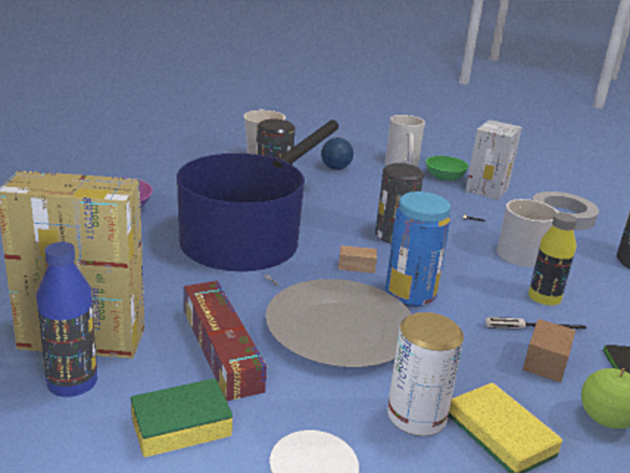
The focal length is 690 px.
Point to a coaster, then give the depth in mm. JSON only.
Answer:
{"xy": [314, 466], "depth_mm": 716}

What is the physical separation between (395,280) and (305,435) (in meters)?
0.308

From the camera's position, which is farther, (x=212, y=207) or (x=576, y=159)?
(x=576, y=159)

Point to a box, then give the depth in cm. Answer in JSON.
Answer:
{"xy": [224, 341], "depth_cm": 82.4}

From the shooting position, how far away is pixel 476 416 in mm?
773

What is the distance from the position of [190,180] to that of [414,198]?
37.8 cm

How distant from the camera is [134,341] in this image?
2.764 ft

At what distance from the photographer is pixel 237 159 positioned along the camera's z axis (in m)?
1.165

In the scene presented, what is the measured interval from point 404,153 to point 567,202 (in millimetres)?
325

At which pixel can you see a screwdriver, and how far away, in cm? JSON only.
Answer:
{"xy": [517, 323], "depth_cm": 96.4}

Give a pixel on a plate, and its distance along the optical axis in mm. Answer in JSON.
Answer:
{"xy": [337, 321], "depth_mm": 944}

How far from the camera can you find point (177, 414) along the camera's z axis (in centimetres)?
72.3

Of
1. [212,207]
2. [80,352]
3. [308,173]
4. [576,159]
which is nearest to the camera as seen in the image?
[80,352]

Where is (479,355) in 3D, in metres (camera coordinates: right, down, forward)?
(0.209, 0.152, 0.912)

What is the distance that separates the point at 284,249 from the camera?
1.069 metres

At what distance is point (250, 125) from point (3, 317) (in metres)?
0.644

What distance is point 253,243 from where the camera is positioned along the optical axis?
3.367 feet

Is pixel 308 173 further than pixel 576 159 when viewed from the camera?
No

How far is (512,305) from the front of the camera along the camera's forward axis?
3.363ft

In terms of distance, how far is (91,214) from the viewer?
0.751 meters

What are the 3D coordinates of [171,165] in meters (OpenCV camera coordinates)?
(-0.291, -0.143, 1.386)
